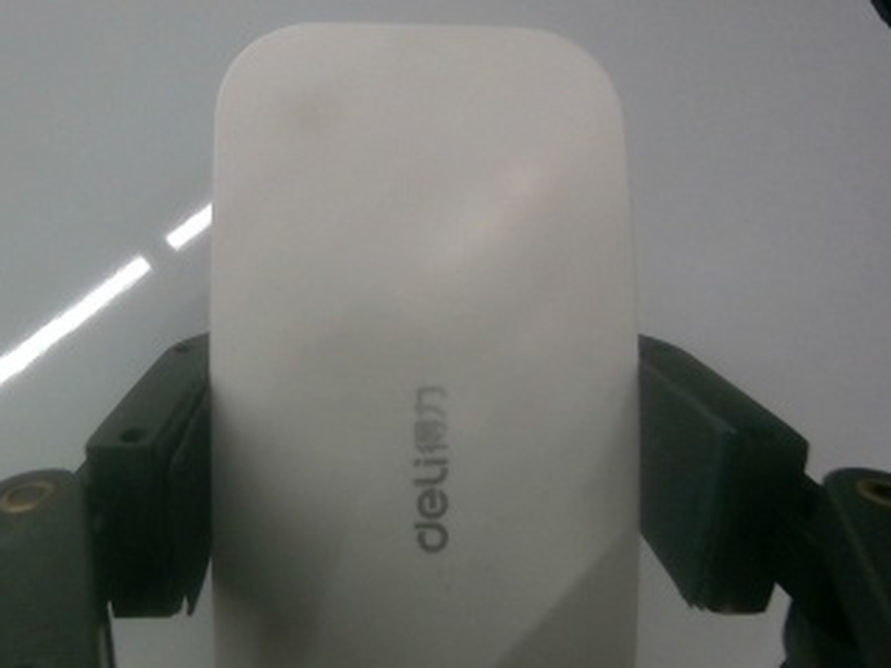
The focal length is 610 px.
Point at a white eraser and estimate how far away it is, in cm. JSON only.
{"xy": [424, 346], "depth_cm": 8.7}
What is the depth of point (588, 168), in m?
0.089
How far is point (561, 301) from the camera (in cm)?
8.8
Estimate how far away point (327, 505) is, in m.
0.086
